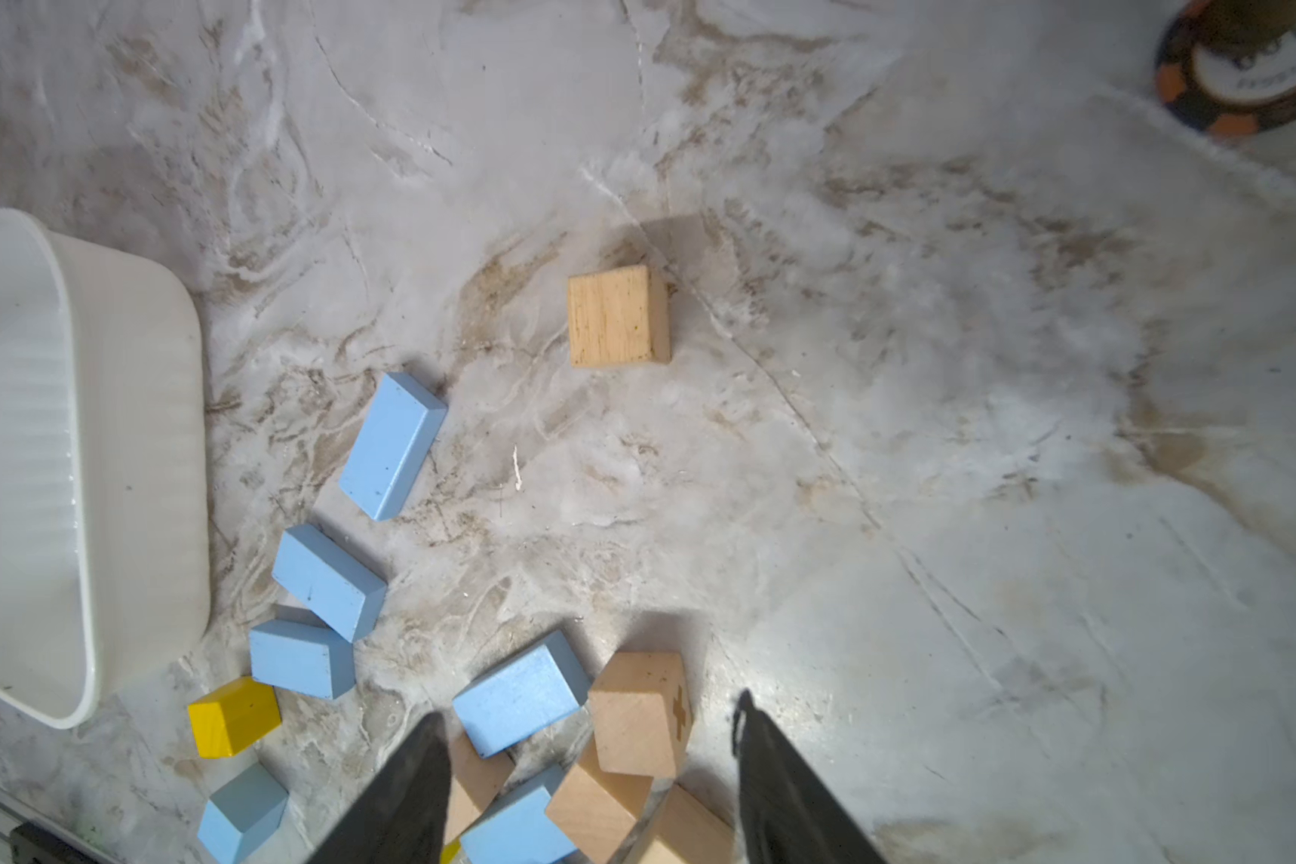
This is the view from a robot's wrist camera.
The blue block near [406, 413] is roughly 0.03 meters across.
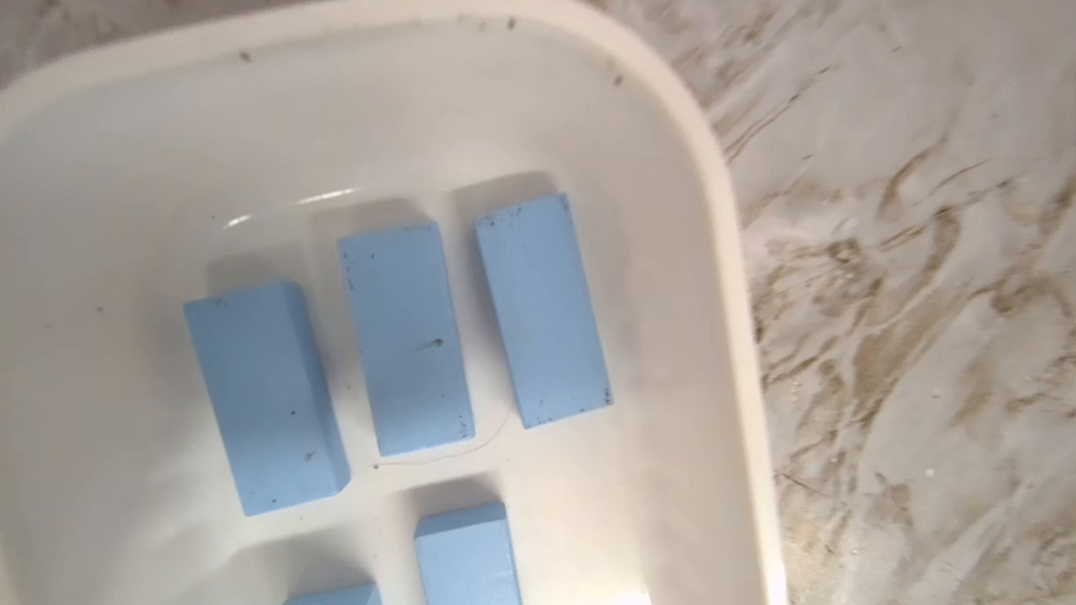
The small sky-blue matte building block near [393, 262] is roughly 0.03 meters across.
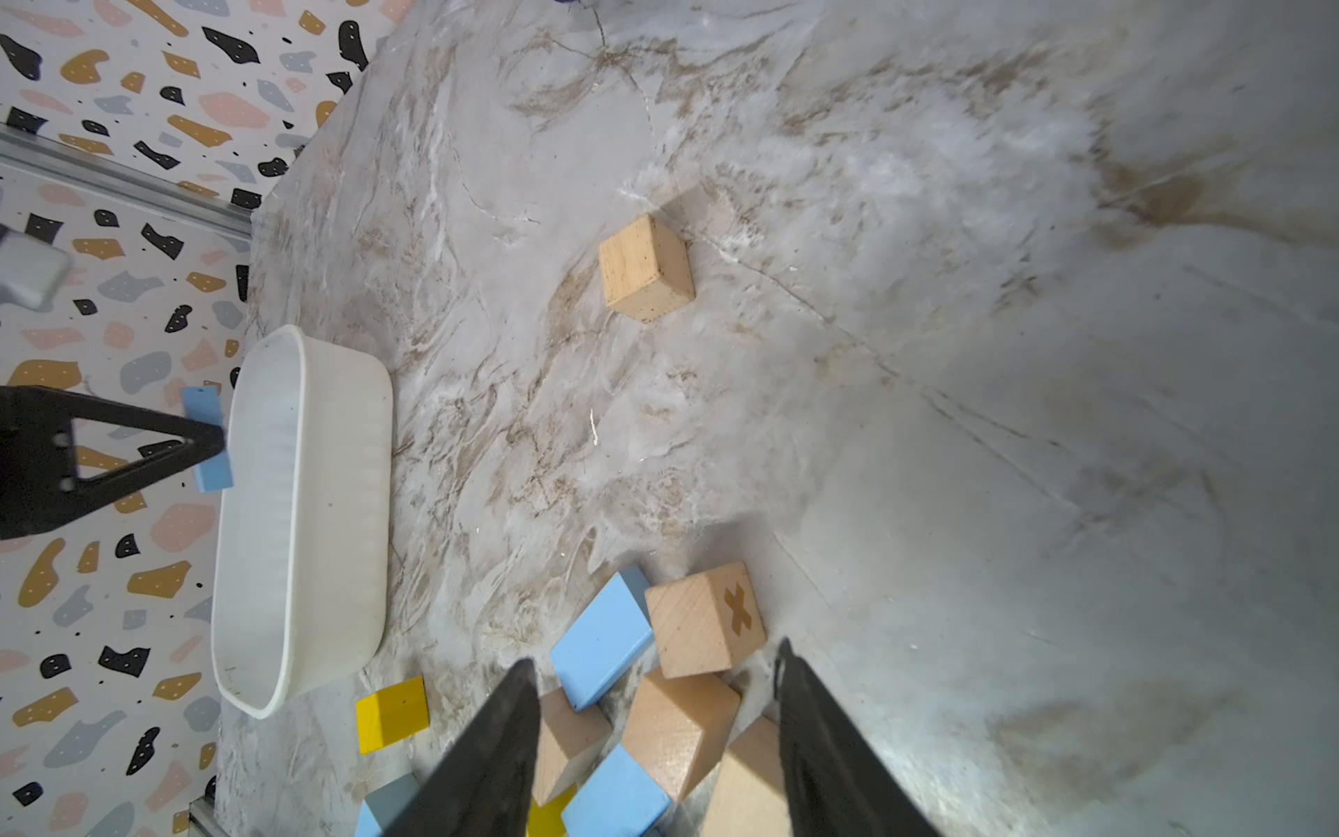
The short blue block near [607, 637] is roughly 0.03 meters across.
